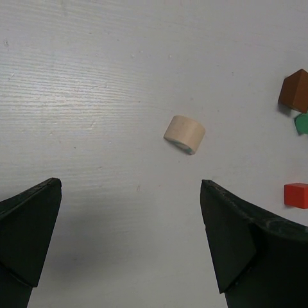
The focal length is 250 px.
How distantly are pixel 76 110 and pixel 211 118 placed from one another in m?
0.163

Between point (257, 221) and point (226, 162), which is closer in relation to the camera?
point (257, 221)

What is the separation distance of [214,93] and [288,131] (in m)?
0.136

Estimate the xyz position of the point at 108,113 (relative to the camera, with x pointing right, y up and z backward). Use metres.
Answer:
(-0.048, 0.043, -0.262)

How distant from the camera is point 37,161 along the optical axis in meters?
0.235

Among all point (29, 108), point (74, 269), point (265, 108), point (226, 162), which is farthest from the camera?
point (265, 108)

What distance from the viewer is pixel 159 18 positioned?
0.282m

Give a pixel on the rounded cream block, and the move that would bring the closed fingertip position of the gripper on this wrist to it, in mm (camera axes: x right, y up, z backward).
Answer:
(185,133), offset (49, 40, -130)

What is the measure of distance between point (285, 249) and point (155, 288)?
0.876ft

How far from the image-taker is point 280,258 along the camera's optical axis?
0.066 meters

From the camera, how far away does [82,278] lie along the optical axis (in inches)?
10.10

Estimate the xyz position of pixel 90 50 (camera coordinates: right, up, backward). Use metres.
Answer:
(-0.065, 0.104, -0.251)

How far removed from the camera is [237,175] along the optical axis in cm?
33.6

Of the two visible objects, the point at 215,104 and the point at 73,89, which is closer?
the point at 73,89

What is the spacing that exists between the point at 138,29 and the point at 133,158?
0.459 feet

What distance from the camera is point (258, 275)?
0.255 ft

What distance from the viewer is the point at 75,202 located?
25.1cm

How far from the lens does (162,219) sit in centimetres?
29.2
